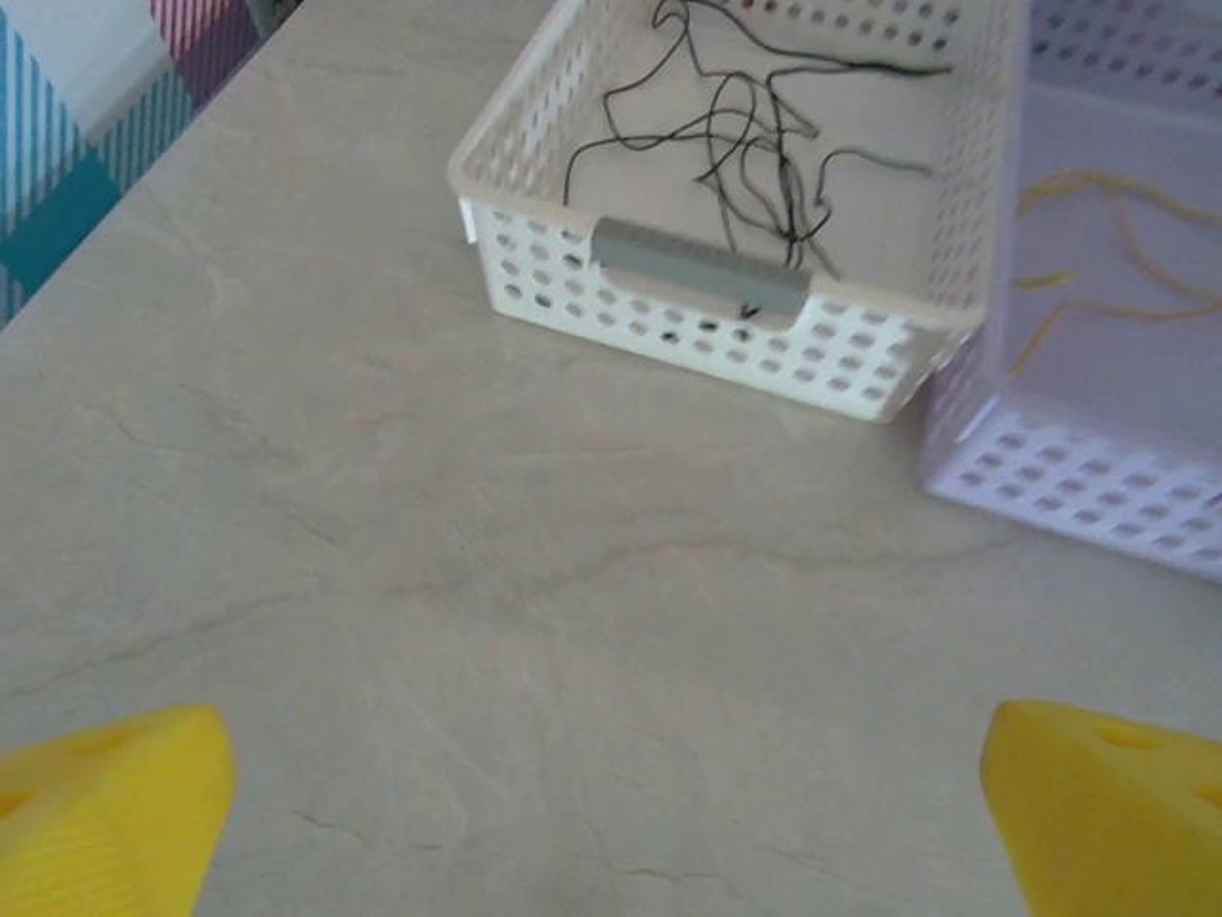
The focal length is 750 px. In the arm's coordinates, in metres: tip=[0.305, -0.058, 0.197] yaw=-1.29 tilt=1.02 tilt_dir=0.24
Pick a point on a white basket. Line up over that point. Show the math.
White basket: pixel (673, 329)
Spot straight below the gripper: (566, 861)
Gap right in the picture: about 0.040 m
Gap up in the picture: about 0.198 m
Picture right, in the arm's axes = (cos(yaw), sin(yaw)) = (cos(-1.29), sin(-1.29)) = (0.277, -0.961)
Picture up, in the arm's axes = (-sin(yaw), cos(yaw)) = (0.961, 0.277)
Move = gap right * picture right + gap up * picture up = 0.040 * (0.277, -0.961) + 0.198 * (0.961, 0.277) = (0.201, 0.016) m
Goal = tip + move = (0.305, -0.058) + (0.201, 0.016) = (0.506, -0.042) m
Distance to move = sqrt(0.201^2 + 0.016^2) = 0.202 m
Lined up before the move (within 0.02 m)? 0.202 >= 0.02, so no
